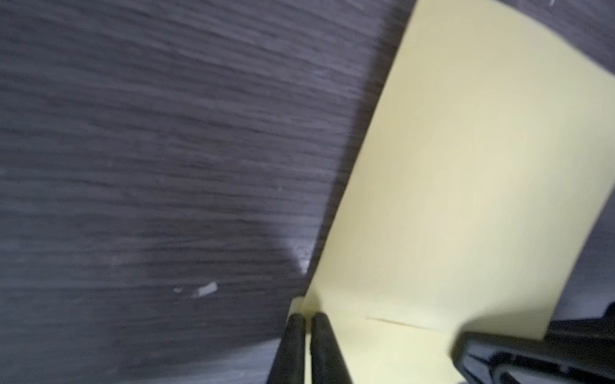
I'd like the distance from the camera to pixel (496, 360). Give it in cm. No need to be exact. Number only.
11
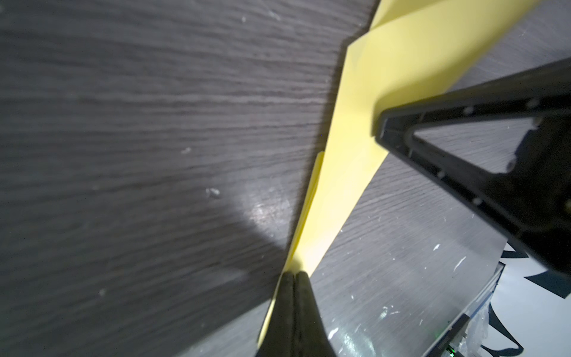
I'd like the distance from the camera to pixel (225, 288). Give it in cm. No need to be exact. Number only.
8
